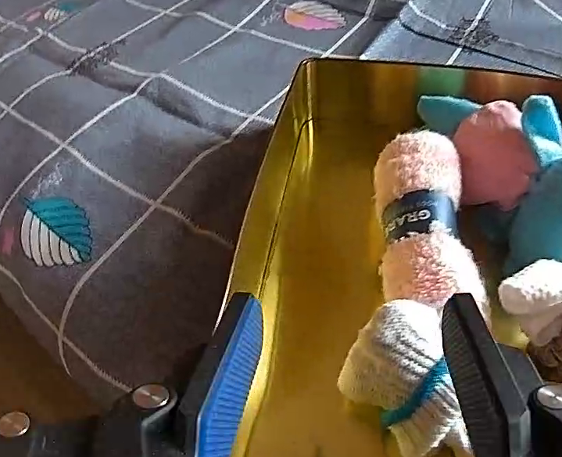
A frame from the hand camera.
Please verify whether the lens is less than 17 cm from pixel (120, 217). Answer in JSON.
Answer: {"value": false}
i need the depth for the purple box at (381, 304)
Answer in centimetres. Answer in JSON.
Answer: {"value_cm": null}
